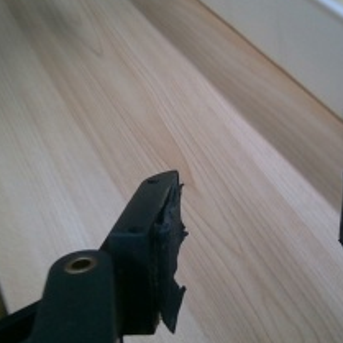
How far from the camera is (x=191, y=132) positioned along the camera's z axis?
233 mm

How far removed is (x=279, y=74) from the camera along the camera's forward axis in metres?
0.237

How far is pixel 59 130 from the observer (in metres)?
0.264

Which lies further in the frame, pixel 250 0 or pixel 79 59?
pixel 79 59

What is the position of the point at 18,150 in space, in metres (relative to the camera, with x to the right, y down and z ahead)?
(-0.103, -0.015, 0.265)

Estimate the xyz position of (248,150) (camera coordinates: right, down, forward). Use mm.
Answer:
(48, -13, 215)

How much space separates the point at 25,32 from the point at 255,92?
0.215 meters

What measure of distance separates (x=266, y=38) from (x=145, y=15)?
120mm

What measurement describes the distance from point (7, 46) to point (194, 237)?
0.243m

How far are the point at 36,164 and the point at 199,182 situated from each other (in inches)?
4.43

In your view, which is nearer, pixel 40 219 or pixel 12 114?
pixel 40 219

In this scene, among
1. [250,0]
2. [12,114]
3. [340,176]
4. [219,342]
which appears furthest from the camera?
[12,114]

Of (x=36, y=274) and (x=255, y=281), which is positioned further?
(x=36, y=274)

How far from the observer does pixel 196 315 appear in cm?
17.9

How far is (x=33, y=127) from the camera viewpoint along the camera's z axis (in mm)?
272

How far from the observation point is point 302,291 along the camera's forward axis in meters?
0.169

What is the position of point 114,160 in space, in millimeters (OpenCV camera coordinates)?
(-36, -7, 239)

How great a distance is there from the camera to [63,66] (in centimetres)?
29.6

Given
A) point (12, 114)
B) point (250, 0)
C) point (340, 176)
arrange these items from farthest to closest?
point (12, 114)
point (250, 0)
point (340, 176)

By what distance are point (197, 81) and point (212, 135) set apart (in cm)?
4.8

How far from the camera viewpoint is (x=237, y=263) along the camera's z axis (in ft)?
0.606

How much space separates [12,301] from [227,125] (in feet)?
0.522

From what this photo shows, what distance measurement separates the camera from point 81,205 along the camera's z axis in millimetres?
229
